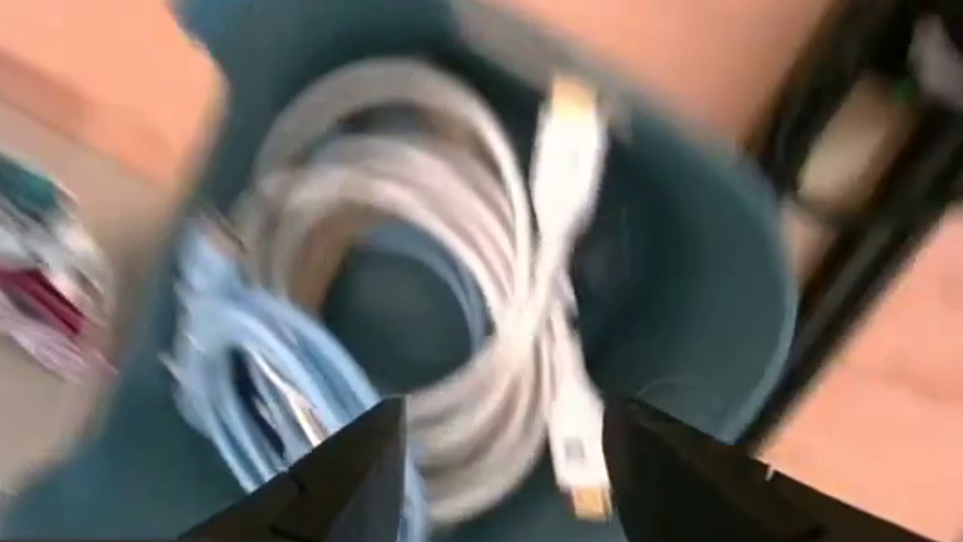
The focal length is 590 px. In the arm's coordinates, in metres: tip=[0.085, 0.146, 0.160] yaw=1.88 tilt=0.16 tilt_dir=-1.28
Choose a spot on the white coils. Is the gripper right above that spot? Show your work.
White coils: pixel (444, 276)
Spot straight below the gripper: (521, 287)
Offset right in the picture ≈ -0.037 m
Offset up in the picture ≈ -0.020 m
Picture right, in the arm's axes = (cos(yaw), sin(yaw)) = (cos(1.88), sin(1.88)) = (-0.304, 0.953)
Picture up, in the arm's axes = (-sin(yaw), cos(yaw)) = (-0.953, -0.304)
Move = offset right × picture right + offset up × picture up = -0.037 × (-0.304, 0.953) + (-0.020) × (-0.953, -0.304) = (0.030, -0.029) m
Target = tip + move = (0.085, 0.146) + (0.030, -0.029) = (0.115, 0.117) m
Length of the move = √(0.030² + (-0.029)²) = 0.042 m
Lined up (within 0.02 m)? 0.042 ≥ 0.02, so no
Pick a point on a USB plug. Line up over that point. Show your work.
USB plug: pixel (564, 134)
Spot straight below the gripper: (521, 287)
Offset right in the picture ≈ 0.010 m
Offset up in the picture ≈ 0.046 m
Picture right, in the arm's axes = (cos(yaw), sin(yaw)) = (cos(1.88), sin(1.88)) = (-0.304, 0.953)
Picture up, in the arm's axes = (-sin(yaw), cos(yaw)) = (-0.953, -0.304)
Move = offset right × picture right + offset up × picture up = 0.010 × (-0.304, 0.953) + 0.046 × (-0.953, -0.304) = (-0.047, -0.004) m
Target = tip + move = (0.085, 0.146) + (-0.047, -0.004) = (0.038, 0.142) m
Length of the move = √((-0.047)² + (-0.004)²) = 0.047 m
Lined up before the move (within 0.02 m)? 0.047 ≥ 0.02, so no
